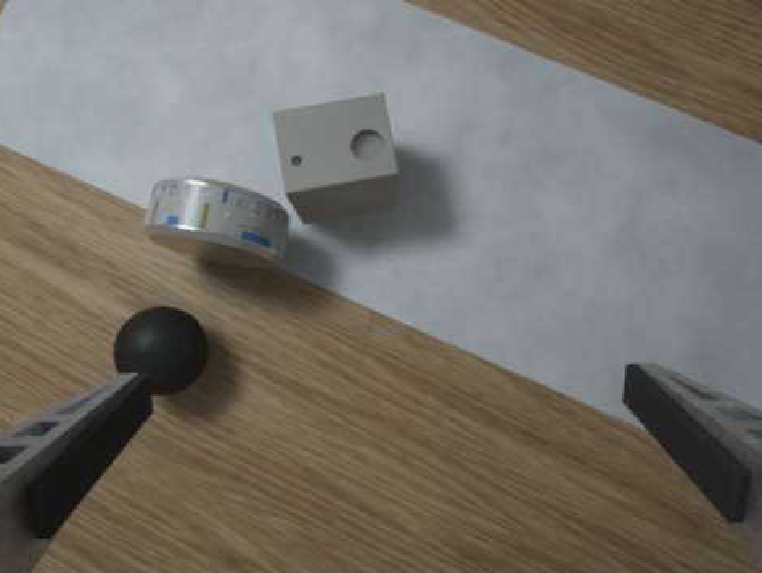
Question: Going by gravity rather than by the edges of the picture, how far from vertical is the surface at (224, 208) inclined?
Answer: 69 deg

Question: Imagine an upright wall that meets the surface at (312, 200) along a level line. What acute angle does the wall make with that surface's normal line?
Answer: 90 deg

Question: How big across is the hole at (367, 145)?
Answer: 20 mm

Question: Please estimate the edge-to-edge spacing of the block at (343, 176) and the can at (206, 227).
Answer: 5 mm

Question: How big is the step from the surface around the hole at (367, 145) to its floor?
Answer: 6 mm

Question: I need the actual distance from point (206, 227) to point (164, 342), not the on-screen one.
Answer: 76 mm

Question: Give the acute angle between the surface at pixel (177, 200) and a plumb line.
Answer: 74 deg

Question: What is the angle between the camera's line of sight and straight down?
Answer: 9 deg

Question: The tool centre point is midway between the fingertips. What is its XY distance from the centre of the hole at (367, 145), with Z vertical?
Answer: 138 mm

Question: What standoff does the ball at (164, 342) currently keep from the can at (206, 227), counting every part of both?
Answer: 37 mm

